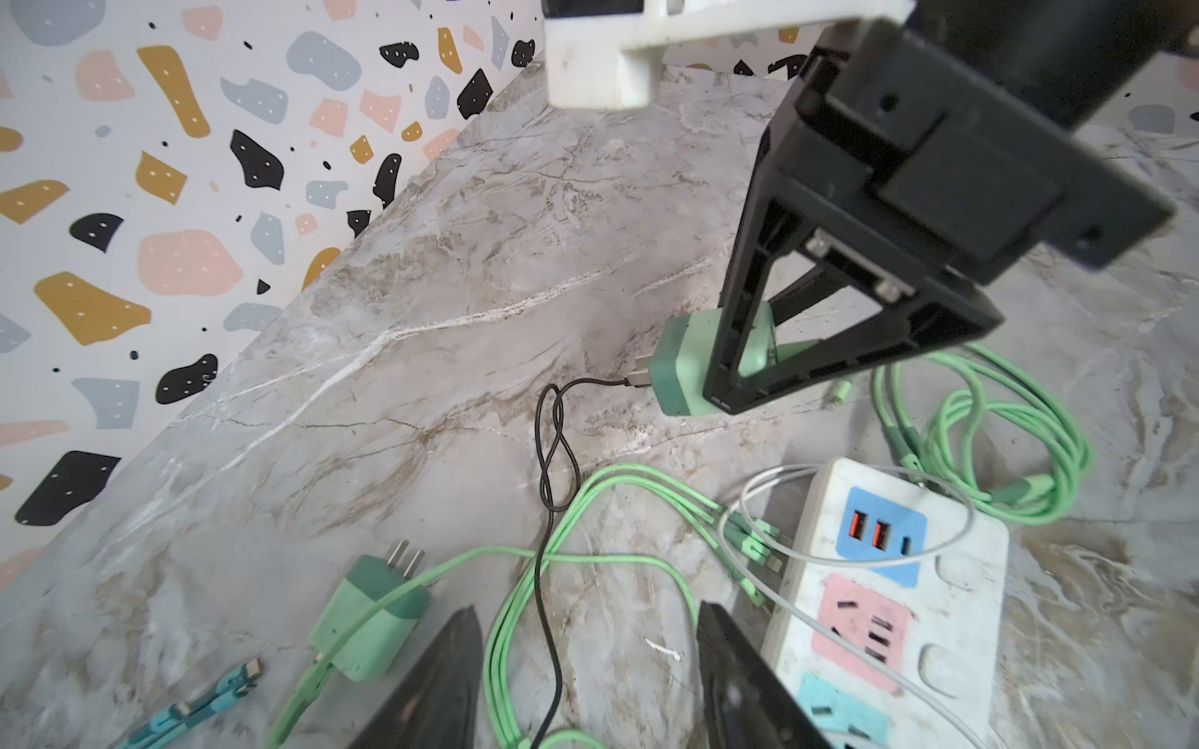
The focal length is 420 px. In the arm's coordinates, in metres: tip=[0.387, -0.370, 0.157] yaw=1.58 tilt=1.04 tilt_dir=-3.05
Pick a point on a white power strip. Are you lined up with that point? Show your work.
White power strip: at (918, 615)
Where the gripper would land if lowered vertically: (632, 651)
Error right in the picture ≈ 0.126 m
Error up in the picture ≈ 0.010 m
Picture right, in the arm's axes = (cos(yaw), sin(yaw)) = (cos(1.58), sin(1.58)) = (-0.009, 1.000)
Picture up, in the arm's axes = (-sin(yaw), cos(yaw)) = (-1.000, -0.009)
Move = error right * picture right + error up * picture up = 0.126 * (-0.009, 1.000) + 0.010 * (-1.000, -0.009) = (-0.011, 0.126) m
Target = tip + move = (0.387, -0.370) + (-0.011, 0.126) = (0.376, -0.244) m
Distance to move = sqrt((-0.011)^2 + 0.126^2) = 0.126 m
Lined up (within 0.02 m)? 0.126 >= 0.02, so no
